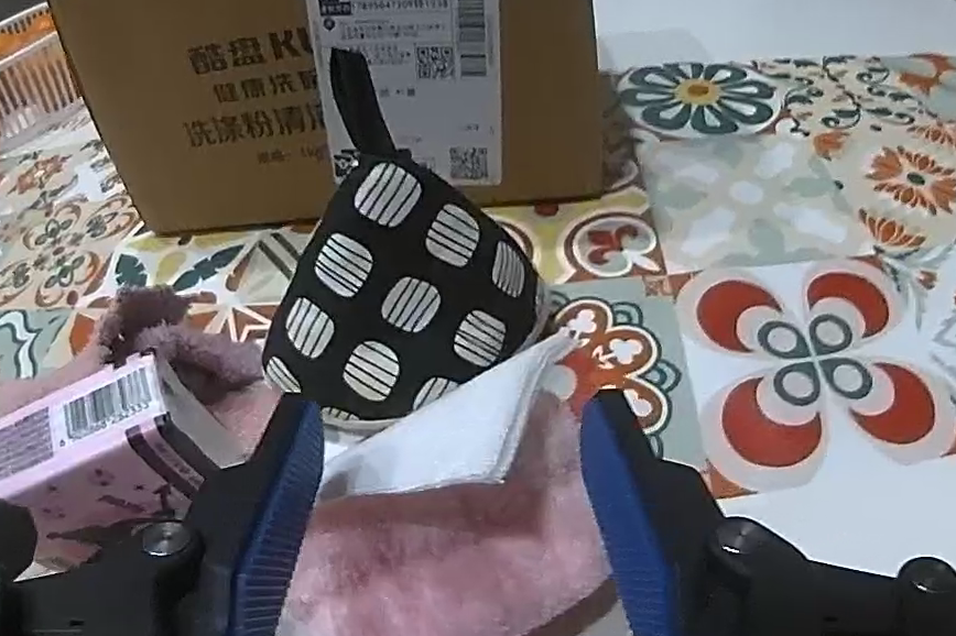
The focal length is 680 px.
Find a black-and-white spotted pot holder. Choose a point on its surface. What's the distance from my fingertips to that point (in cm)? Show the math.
Where the fingertips would meet: pixel (455, 415), depth ≈ 12.9 cm
Black-and-white spotted pot holder: pixel (408, 308), depth ≈ 20.4 cm
Ahead = object depth − fingertip depth = 20.4 − 12.9 = 7.5 cm
Right of the fingertips ≈ -1.4 cm
Down from the fingertips ≈ -1.2 cm
Straight-line distance = √(ahead² + right² + down²) = √(7.5² + (-1.4)² + (-1.2)²) = 7.7 cm
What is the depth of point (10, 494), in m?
0.13
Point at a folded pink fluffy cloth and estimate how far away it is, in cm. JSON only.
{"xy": [441, 572], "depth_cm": 12.6}
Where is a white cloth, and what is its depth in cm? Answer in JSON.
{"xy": [441, 440], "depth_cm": 12.9}
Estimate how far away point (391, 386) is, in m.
0.20
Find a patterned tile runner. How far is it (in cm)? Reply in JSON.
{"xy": [936, 242], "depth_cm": 23.2}
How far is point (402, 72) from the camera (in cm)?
26.1
